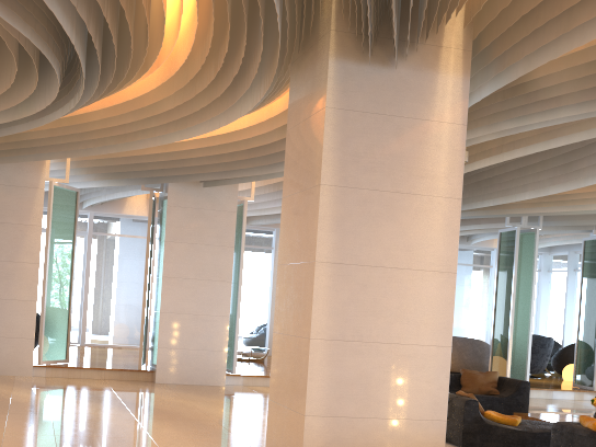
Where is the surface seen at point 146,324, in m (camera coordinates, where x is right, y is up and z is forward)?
(-2.84, -1.90, 18.12)

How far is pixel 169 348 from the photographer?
17020mm

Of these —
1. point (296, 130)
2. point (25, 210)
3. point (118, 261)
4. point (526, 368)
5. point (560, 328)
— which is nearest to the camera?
point (296, 130)

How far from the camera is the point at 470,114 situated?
35.4ft

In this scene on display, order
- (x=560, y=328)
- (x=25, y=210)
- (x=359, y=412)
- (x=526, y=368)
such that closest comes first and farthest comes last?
(x=359, y=412) < (x=25, y=210) < (x=526, y=368) < (x=560, y=328)

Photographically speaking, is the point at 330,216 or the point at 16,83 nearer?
the point at 330,216

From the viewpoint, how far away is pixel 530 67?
7.86 meters

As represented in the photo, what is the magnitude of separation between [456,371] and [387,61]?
48.1ft

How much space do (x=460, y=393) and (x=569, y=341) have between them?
1557 cm

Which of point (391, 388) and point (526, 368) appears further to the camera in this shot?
point (526, 368)

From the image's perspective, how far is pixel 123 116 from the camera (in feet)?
42.7

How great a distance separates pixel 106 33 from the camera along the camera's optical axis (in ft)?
35.3

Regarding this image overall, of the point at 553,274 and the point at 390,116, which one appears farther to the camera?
the point at 553,274

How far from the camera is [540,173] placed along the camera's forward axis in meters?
14.8

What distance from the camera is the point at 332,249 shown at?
7.90 metres

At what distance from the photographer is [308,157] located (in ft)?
27.3

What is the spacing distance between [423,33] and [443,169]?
1.13m

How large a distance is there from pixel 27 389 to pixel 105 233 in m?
10.2

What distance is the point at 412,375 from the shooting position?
8.01 meters

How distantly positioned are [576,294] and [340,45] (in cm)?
1958

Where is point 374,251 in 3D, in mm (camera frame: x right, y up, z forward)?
(626, -232, 7995)

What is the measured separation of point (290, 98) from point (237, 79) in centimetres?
134

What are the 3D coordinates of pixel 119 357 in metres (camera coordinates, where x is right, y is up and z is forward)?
(-3.73, -2.81, 20.22)
